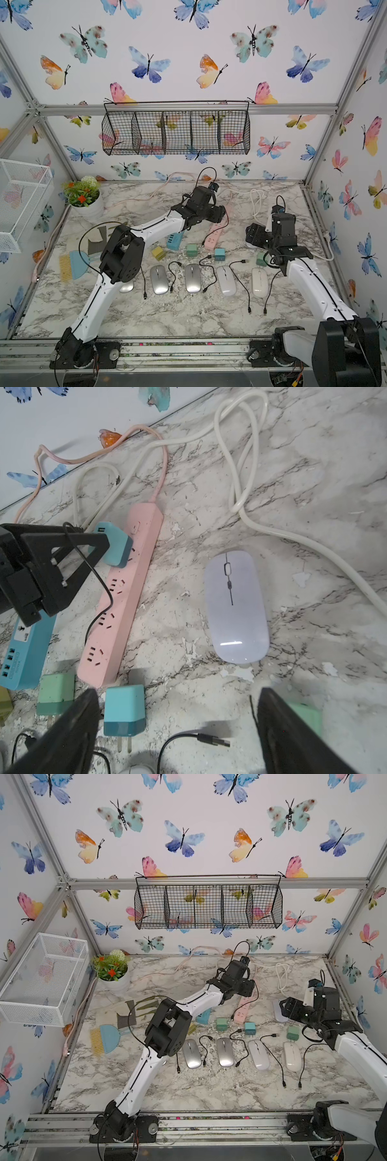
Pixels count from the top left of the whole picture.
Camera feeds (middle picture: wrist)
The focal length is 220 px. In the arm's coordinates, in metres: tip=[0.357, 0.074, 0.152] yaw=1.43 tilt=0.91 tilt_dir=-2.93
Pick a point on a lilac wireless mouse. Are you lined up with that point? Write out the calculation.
Lilac wireless mouse: pixel (236, 604)
Going straight down, the gripper lands at: (230, 685)
Offset right in the image ≈ 0.015 m
Offset up in the image ≈ 0.071 m
Image right, in the arm's axes = (cos(yaw), sin(yaw)) = (cos(1.43), sin(1.43)) = (0.140, 0.990)
Image up, in the arm's axes = (-sin(yaw), cos(yaw)) = (-0.990, 0.140)
Move = offset right * image right + offset up * image up = 0.015 * (0.140, 0.990) + 0.071 * (-0.990, 0.140) = (-0.068, 0.025) m
Target = tip + move = (0.357, 0.074) + (-0.068, 0.025) = (0.289, 0.099) m
Distance to move = sqrt((-0.068)^2 + 0.025^2) = 0.072 m
Lined up (within 0.02 m)? 0.072 >= 0.02, so no
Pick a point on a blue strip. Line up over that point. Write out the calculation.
Blue strip: pixel (28, 651)
Going straight down, the gripper lands at: (230, 685)
Offset right in the image ≈ -0.278 m
Offset up in the image ≈ 0.033 m
Image right, in the arm's axes = (cos(yaw), sin(yaw)) = (cos(1.43), sin(1.43)) = (0.140, 0.990)
Image up, in the arm's axes = (-sin(yaw), cos(yaw)) = (-0.990, 0.140)
Move = offset right * image right + offset up * image up = -0.278 * (0.140, 0.990) + 0.033 * (-0.990, 0.140) = (-0.072, -0.271) m
Target = tip + move = (0.357, 0.074) + (-0.072, -0.271) = (0.285, -0.197) m
Distance to move = sqrt((-0.072)^2 + (-0.271)^2) = 0.280 m
Already lined up (within 0.02 m)? 0.280 >= 0.02, so no
